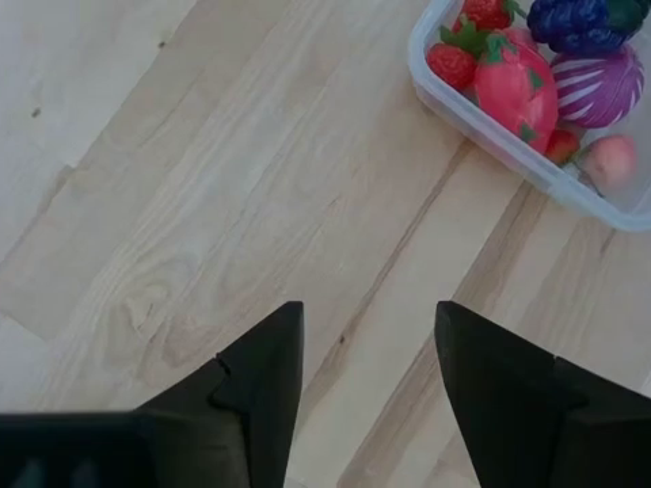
How far is the red strawberry at (452,63) away from the magenta striped ball at (598,80) (cm)? Leave out the unit. -> 8.2
Does the magenta striped ball measure less than 10 centimeters from side to side? -> Yes.
Find the distance between the magenta striped ball and the camera. Use cm. Leave out the unit. -> 24.3
